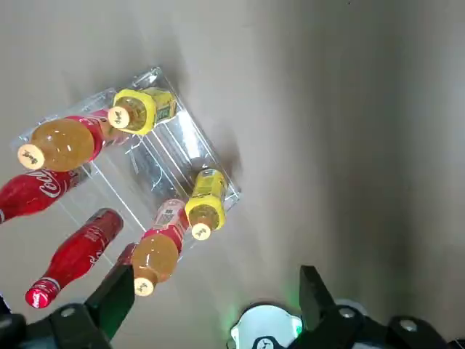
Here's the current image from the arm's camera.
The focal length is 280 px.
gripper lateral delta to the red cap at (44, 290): 209 millimeters left.
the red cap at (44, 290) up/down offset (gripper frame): 96 millimeters down.
